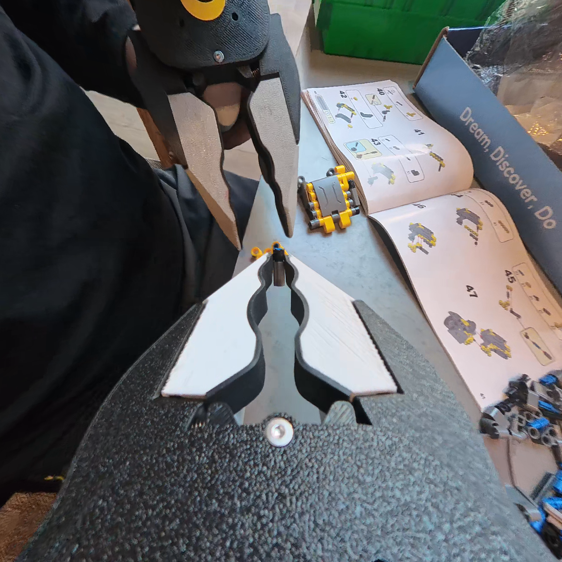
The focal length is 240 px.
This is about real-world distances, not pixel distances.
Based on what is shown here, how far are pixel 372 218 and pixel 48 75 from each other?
0.918ft

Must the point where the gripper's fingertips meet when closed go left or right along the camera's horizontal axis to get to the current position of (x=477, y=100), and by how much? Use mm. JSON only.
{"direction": "right", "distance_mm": 200}

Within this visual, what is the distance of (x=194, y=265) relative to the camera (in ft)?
0.939

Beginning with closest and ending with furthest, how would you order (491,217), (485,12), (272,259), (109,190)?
(272,259)
(109,190)
(491,217)
(485,12)

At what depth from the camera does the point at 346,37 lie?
11.95 inches

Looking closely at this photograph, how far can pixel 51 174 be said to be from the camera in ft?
0.518

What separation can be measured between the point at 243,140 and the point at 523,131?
0.252m

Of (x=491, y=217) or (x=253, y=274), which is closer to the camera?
(x=253, y=274)

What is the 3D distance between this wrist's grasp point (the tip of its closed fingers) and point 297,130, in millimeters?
90

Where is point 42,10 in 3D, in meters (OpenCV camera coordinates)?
(-0.222, -0.251, 0.219)

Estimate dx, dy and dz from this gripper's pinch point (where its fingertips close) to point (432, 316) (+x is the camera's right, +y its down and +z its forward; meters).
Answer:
(0.128, 0.044, 0.045)

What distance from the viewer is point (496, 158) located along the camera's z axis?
0.237 m

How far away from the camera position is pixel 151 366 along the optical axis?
70mm

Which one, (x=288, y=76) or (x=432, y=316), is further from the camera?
(x=432, y=316)

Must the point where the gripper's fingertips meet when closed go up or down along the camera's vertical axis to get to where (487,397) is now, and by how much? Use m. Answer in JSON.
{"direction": "down", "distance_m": 0.103}

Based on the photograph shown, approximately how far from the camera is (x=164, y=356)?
2.88 inches

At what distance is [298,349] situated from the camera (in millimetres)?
76

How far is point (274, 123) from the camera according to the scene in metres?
0.157

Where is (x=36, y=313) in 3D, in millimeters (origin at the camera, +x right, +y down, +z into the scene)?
(-151, 20, 145)

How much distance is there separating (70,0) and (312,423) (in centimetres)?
41.4

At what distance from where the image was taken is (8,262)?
13.5 cm

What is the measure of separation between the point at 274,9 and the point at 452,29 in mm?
2191

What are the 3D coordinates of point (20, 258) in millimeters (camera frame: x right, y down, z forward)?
(-155, -13, 140)

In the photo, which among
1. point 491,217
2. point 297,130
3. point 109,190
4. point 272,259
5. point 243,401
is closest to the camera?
point 243,401

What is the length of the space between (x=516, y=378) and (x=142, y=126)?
1.561 m

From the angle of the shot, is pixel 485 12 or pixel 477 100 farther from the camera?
pixel 485 12
